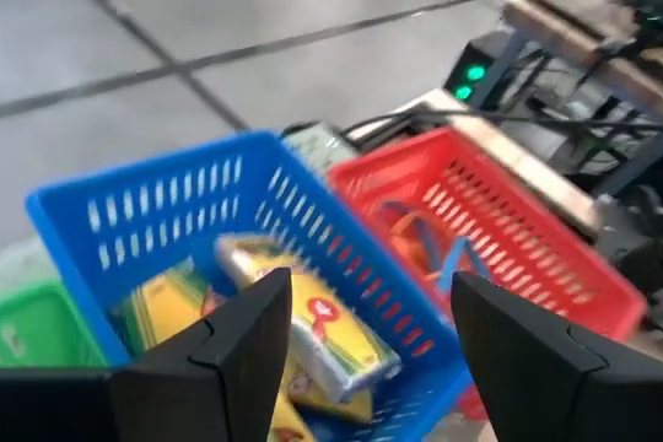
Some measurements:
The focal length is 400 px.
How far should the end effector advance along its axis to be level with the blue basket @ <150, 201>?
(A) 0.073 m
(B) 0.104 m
A
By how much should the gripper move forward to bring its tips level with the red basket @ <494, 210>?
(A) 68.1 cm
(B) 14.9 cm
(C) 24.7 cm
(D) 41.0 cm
B
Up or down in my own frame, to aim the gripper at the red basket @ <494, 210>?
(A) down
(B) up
A
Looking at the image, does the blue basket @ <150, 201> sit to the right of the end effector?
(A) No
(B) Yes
A
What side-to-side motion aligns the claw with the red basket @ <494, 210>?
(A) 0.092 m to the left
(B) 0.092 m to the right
B
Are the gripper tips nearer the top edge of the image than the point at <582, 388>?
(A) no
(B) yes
B
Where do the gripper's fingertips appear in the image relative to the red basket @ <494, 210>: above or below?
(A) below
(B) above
A
